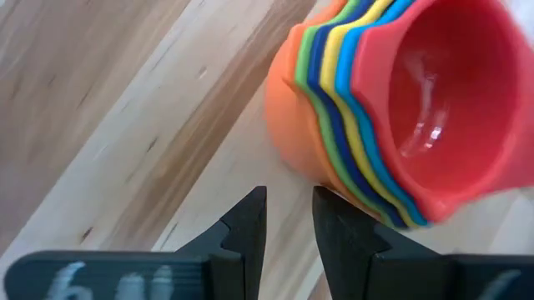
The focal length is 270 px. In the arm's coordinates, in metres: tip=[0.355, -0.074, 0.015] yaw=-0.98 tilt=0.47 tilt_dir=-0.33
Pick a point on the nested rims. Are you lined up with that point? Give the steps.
Nested rims: pixel (355, 200)
Where the gripper would land: (270, 187)
Offset right in the picture: about 0.012 m
Offset up in the picture: about 0.002 m
Picture right, in the arm's axes = (cos(yaw), sin(yaw)) = (cos(-0.98), sin(-0.98)) = (0.557, -0.830)
Picture up, in the arm's axes = (-sin(yaw), cos(yaw)) = (0.830, 0.557)
Move = offset right * picture right + offset up * picture up = 0.012 * (0.557, -0.830) + 0.002 * (0.830, 0.557) = (0.008, -0.009) m
Target = tip + move = (0.355, -0.074) + (0.008, -0.009) = (0.363, -0.083) m
Distance to move = sqrt(0.008^2 + (-0.009)^2) = 0.012 m
Lined up (within 0.02 m)? 0.012 < 0.02, so yes
